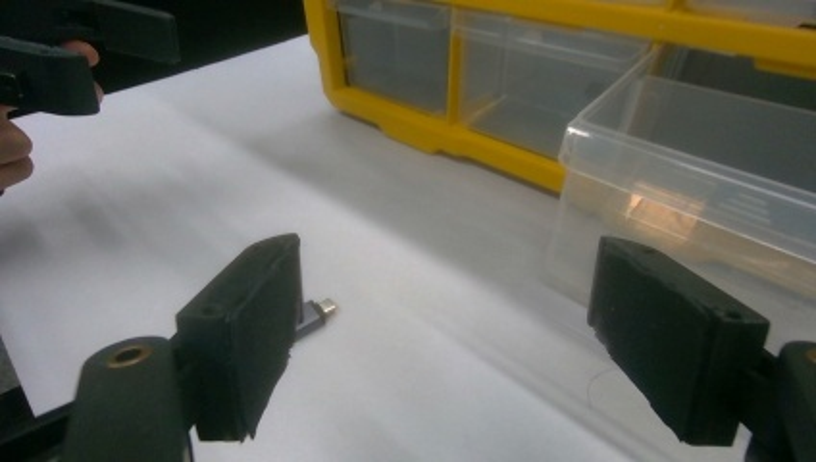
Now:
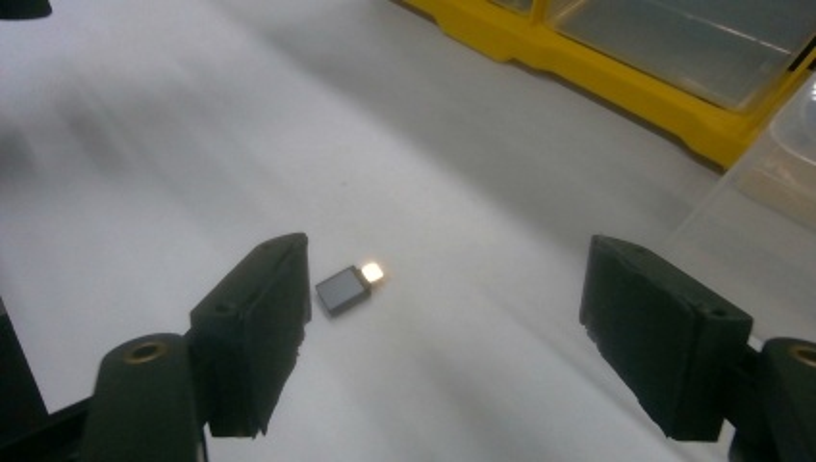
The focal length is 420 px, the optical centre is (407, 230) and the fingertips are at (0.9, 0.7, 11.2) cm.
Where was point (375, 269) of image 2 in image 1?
[329, 302]
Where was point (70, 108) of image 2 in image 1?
[77, 202]
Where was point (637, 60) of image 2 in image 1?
[530, 145]
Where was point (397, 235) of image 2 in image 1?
[348, 278]
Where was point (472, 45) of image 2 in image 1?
[408, 143]
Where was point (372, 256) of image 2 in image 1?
[326, 294]
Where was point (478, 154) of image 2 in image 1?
[414, 219]
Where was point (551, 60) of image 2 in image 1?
[467, 148]
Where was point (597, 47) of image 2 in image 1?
[501, 138]
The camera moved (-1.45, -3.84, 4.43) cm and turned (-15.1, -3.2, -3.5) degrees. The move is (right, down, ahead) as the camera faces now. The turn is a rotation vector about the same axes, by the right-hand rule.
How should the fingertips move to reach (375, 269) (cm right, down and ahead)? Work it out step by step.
Same point in image 1: (329, 302)
Lens distortion: small
With the camera's turn undone = (329, 302) rotated by (15.1, 3.2, 3.5) degrees = (353, 186)
Shift in y = 186 - 269 = -83 px
Pixels from centre = 186 - 230 = -44 px
Depth = (focal length * move down - pixels from centre * move ahead) / shift = (420 * (-3.84) - (-44) * 4.43) / (-83) = (-1612.8 - (-194.92)) / (-83) = -1417.88 / (-83) = 17.1 cm
Right of the camera = (x - centre x) * depth / focal length = (375 - 407) * 17.1 / 420 = -1.3 cm
Down from the camera = (y - centre y) * depth / focal length = (269 - 230) * 17.1 / 420 = 1.6 cm
Offset = (right, down, depth) - fingertips = (-1.3, 1.6, 17.1) - (0.9, 0.7, 11.2) = (-2.2, 0.9, 5.9) cm
Is that point where the fingertips would close? no
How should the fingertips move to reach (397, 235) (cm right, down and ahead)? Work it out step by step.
Same point in image 1: (348, 278)
Lens distortion: small
With the camera's turn undone = (348, 278) rotated by (15.1, 3.2, 3.5) degrees = (372, 164)
Shift in y = 164 - 235 = -71 px
Pixels from centre = 164 - 230 = -66 px
Depth = (focal length * move down - pixels from centre * move ahead) / shift = (420 * (-3.84) - (-66) * 4.43) / (-71) = (-1612.8 - (-292.38)) / (-71) = -1320.42 / (-71) = 18.6 cm
Right of the camera = (x - centre x) * depth / focal length = (397 - 407) * 18.6 / 420 = -0.4 cm
Down from the camera = (y - centre y) * depth / focal length = (235 - 230) * 18.6 / 420 = 0.2 cm
Offset = (right, down, depth) - fingertips = (-0.4, 0.2, 18.6) - (0.9, 0.7, 11.2) = (-1.3, -0.5, 7.4) cm
Is that point where the fingertips would close? no
